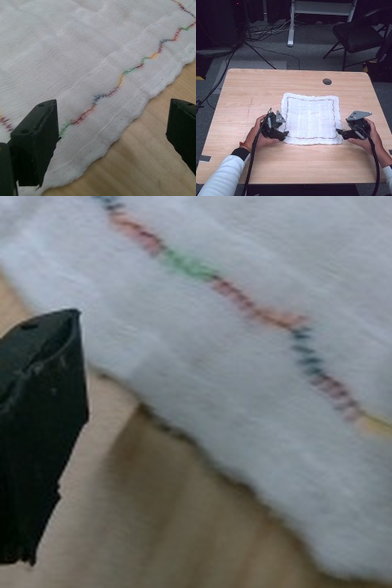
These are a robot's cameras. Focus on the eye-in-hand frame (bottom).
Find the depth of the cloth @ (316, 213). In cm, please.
12.2 cm
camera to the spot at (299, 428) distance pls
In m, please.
0.108 m
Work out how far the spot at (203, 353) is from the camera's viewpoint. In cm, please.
11.7 cm
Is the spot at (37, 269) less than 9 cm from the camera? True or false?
False
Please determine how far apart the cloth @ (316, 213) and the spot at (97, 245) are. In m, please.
0.054 m
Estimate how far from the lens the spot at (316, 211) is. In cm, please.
12.2 cm
